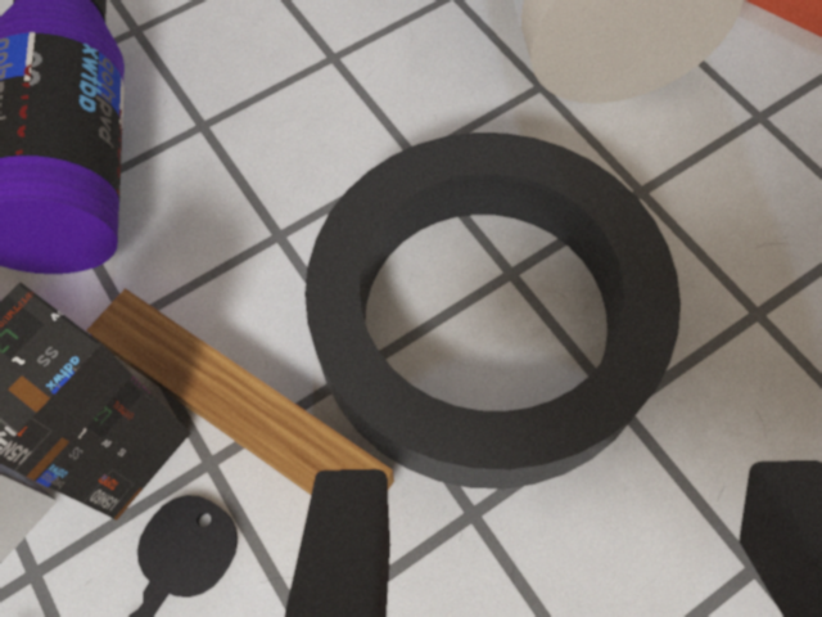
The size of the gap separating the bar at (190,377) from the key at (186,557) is 1.7 centimetres.
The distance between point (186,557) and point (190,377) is 5.0 centimetres.
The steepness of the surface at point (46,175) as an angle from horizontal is 26°.
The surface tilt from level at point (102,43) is 64°.
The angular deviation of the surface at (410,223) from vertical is 0°.
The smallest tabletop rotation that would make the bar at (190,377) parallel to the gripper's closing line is 35°.
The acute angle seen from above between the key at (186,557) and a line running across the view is 59°.
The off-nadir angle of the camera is 25°.
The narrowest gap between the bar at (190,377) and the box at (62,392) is 0.5 centimetres.
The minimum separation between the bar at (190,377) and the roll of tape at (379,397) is 0.5 centimetres.
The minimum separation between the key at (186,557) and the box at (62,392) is 0.8 centimetres.
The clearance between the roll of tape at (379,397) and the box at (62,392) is 4.2 centimetres.
